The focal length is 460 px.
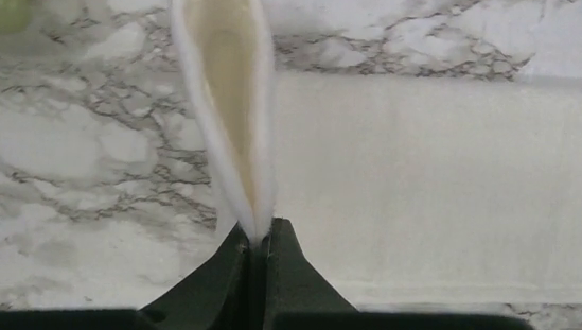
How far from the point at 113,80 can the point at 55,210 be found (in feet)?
0.319

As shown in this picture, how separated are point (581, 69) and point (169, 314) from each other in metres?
0.328

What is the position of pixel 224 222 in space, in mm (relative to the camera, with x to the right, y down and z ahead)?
(-46, 39, 313)

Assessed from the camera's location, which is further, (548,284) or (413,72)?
(548,284)

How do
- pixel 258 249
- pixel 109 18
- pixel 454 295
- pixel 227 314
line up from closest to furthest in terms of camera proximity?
pixel 227 314
pixel 258 249
pixel 109 18
pixel 454 295

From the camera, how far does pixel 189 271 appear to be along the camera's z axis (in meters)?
0.319

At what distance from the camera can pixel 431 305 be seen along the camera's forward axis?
33.6cm

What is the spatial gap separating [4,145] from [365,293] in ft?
0.867

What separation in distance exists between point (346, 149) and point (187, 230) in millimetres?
121

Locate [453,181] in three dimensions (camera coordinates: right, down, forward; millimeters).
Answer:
(111, 12, 318)

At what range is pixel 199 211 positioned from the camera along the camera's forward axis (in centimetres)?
31.1

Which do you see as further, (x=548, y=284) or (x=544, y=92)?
(x=548, y=284)

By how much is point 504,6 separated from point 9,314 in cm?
32.5

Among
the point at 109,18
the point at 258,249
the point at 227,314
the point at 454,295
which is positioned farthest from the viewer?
the point at 454,295

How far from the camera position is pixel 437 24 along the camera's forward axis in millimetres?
295

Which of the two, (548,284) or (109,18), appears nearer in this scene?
(109,18)

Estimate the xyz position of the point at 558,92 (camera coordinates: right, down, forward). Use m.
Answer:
(0.179, -0.048, 0.309)

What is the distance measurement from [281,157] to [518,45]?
172 millimetres

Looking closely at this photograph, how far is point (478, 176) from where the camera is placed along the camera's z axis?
318 millimetres

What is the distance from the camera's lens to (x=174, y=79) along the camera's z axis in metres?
0.292

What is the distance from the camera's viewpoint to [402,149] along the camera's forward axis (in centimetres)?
31.1

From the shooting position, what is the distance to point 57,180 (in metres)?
0.301

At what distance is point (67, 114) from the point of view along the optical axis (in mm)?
292
